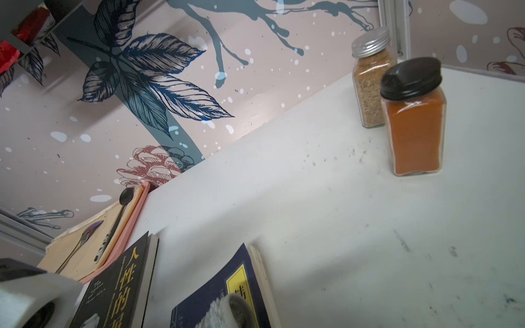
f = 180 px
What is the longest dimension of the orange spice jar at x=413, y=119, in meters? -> 0.094 meters
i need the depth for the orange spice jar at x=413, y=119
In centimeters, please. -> 14.6 centimeters
